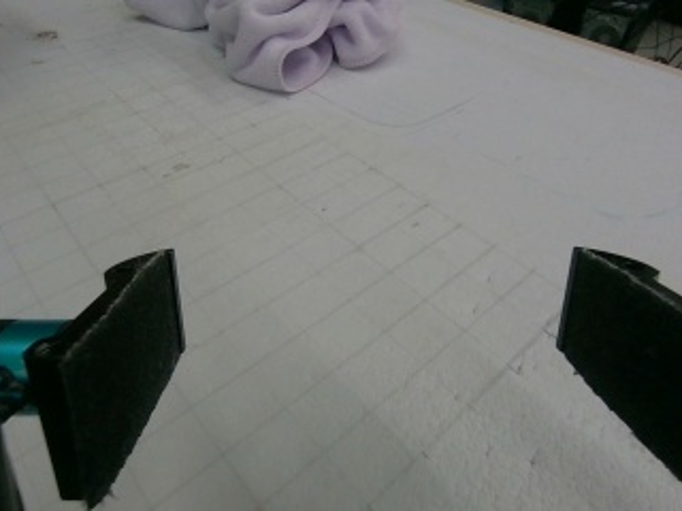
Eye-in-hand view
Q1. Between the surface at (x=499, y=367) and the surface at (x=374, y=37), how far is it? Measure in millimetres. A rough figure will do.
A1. approximately 254 mm

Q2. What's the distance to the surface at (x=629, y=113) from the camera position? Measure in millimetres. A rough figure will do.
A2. approximately 307 mm

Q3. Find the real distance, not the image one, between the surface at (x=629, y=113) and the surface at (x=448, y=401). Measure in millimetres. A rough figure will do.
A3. approximately 256 mm

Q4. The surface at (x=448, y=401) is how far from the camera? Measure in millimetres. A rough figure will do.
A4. approximately 155 mm

